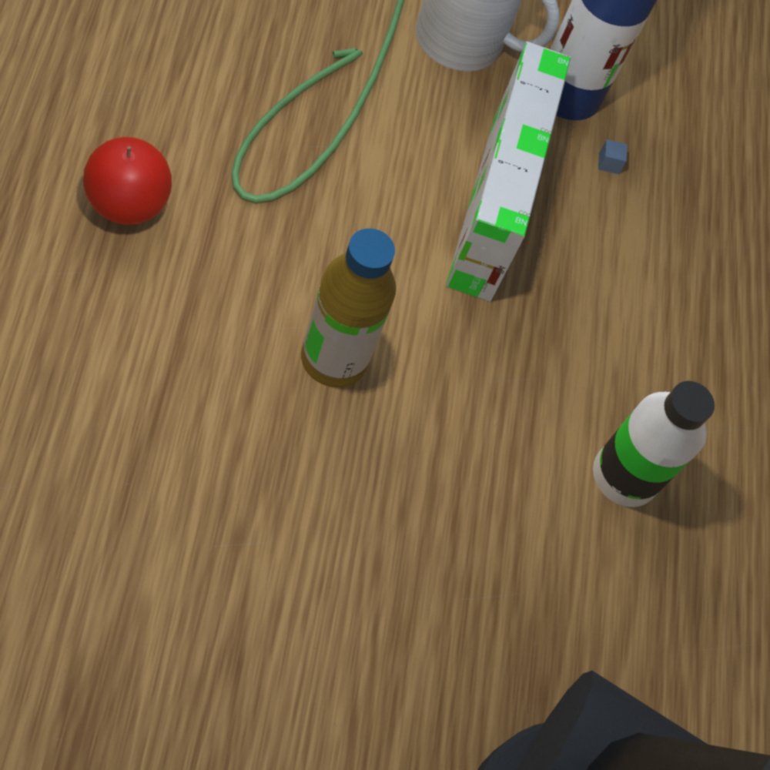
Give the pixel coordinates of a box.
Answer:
(509, 172)

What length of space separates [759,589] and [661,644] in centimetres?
9.2

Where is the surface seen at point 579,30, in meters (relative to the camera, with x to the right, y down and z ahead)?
(0.154, -0.281, 1.017)

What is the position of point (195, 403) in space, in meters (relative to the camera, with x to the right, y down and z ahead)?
(-0.133, 0.013, 0.905)

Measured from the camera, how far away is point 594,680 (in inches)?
27.65

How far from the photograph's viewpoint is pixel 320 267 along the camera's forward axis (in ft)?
3.209

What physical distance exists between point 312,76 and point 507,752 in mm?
563

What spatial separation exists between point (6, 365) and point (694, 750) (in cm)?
54.8

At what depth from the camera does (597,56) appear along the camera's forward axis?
3.371ft

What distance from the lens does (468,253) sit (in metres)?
0.949

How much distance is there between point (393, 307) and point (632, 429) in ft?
0.691

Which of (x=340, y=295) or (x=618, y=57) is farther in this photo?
(x=618, y=57)

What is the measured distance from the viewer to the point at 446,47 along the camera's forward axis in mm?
1078

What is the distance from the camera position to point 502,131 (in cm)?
95.5

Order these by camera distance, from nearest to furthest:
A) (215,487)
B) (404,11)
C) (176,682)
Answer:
(176,682) → (215,487) → (404,11)

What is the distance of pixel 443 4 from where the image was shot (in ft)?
3.432

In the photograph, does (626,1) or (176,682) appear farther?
(626,1)

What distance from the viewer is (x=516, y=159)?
945 mm
